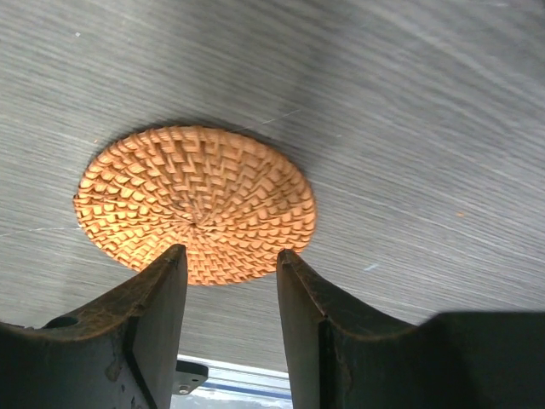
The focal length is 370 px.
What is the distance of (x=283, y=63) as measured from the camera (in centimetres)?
11.6

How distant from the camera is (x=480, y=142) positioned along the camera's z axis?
0.475ft

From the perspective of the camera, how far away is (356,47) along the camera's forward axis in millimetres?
114

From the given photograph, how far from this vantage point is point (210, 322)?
260mm

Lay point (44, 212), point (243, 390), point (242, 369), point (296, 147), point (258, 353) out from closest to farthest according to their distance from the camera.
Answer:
1. point (296, 147)
2. point (44, 212)
3. point (258, 353)
4. point (242, 369)
5. point (243, 390)

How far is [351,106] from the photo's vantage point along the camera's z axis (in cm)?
13.0

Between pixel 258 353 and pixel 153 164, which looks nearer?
pixel 153 164

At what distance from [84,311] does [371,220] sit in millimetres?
134

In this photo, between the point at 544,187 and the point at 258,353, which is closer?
the point at 544,187

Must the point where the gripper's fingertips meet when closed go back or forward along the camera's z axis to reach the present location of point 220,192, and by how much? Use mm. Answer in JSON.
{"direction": "back", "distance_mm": 20}

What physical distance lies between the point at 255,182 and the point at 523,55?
0.298 ft

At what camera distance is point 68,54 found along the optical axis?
109mm

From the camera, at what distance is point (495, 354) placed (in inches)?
1.32

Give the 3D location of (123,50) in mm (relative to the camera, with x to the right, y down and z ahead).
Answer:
(-46, -47, 109)

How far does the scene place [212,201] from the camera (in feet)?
0.428

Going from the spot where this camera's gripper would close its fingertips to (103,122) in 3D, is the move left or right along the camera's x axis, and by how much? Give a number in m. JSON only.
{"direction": "left", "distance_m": 0.044}

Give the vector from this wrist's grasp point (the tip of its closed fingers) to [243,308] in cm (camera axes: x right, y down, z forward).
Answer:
(-0.2, 5.0, 9.6)

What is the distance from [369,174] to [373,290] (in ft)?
0.335

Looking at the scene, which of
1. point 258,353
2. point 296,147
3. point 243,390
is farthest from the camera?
point 243,390

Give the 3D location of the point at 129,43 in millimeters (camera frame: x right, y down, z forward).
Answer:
(-43, -48, 108)

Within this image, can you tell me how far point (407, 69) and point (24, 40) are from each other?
0.118m

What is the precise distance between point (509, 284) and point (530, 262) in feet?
0.079

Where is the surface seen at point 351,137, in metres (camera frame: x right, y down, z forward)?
(0.029, -0.025, 0.140)

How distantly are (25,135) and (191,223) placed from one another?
0.232 feet

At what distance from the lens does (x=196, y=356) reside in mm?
311

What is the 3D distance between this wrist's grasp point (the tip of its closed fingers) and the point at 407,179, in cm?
7.9

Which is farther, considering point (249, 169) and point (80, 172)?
point (80, 172)
